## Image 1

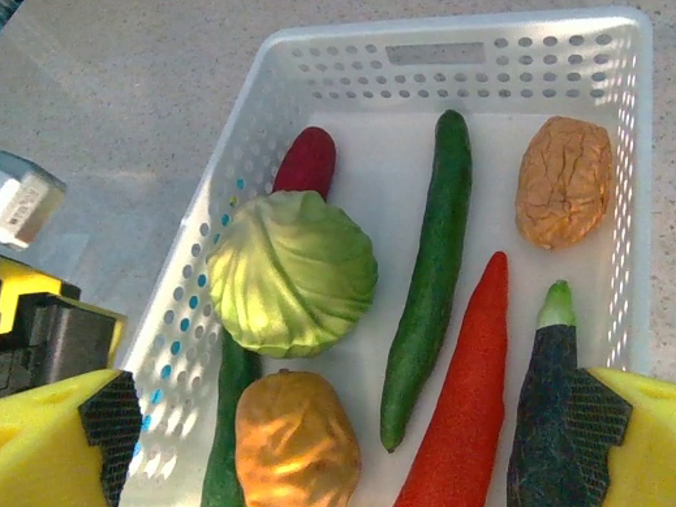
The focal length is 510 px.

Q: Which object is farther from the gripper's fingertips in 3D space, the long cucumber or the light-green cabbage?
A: long cucumber
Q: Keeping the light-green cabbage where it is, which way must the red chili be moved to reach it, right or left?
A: left
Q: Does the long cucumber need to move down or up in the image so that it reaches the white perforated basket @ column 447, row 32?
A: up
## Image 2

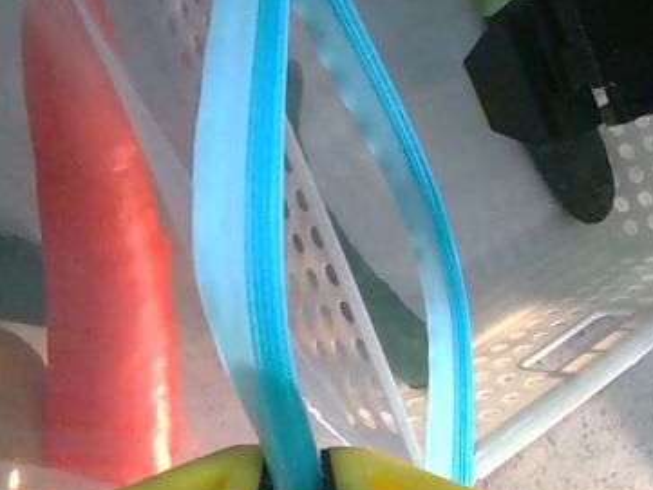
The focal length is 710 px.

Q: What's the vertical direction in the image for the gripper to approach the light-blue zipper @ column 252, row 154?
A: up
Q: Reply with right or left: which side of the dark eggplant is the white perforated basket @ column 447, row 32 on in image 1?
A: left
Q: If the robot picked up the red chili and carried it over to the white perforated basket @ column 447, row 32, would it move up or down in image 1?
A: up
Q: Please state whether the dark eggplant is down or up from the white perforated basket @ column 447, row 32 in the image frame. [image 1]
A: down
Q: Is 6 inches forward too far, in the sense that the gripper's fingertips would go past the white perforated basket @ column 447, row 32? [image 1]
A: no
